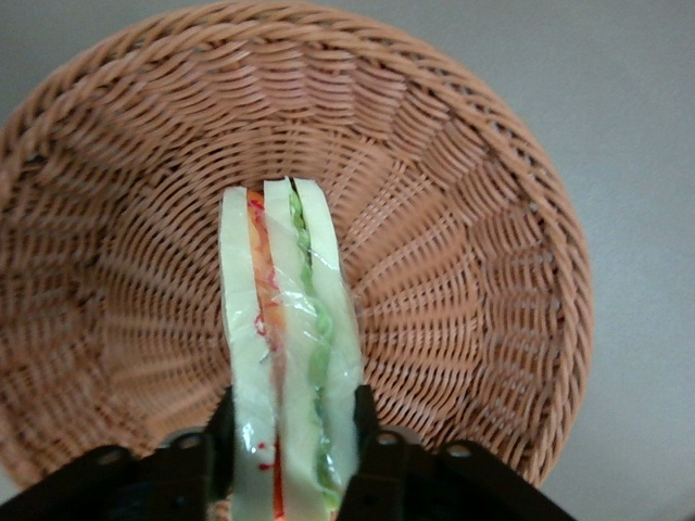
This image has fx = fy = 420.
For my depth test, please say which of point x=481, y=257 and point x=380, y=482 is the farther object. -> point x=481, y=257
For my depth test, please say which of point x=618, y=93 and point x=404, y=481 is the farther object. -> point x=618, y=93
For my depth test, please say which of point x=475, y=132 and point x=62, y=262 is the farther object. -> point x=62, y=262
Has point x=212, y=87 got more than 9 centimetres of space between it and the camera? Answer yes or no. -> yes
Work out how far point x=62, y=262 is from point x=380, y=482. (Unit: centimetres) Leave out the unit. -> 20.6
How long would a straight line from point x=475, y=132 to point x=404, y=481 be in centimetres? Leave out the unit. -> 14.0
